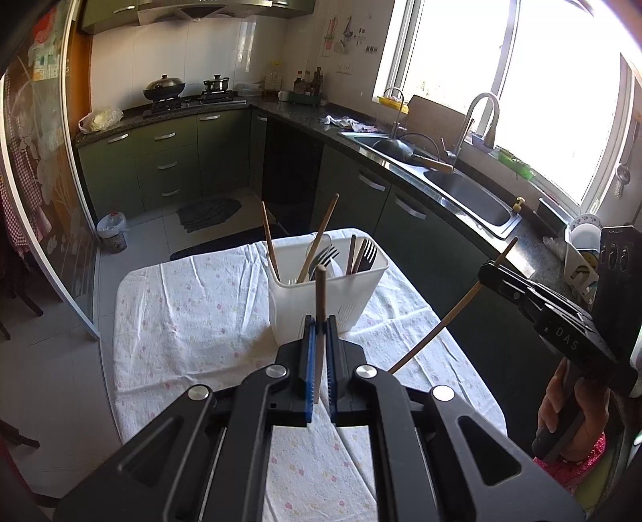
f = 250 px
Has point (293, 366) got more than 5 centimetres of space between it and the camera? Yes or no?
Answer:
yes
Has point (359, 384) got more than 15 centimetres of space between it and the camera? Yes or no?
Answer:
no
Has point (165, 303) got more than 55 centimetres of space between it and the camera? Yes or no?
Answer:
no
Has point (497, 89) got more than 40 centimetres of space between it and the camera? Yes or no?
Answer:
yes
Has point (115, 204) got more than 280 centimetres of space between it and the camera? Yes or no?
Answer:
no
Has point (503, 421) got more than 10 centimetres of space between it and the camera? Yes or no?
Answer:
yes
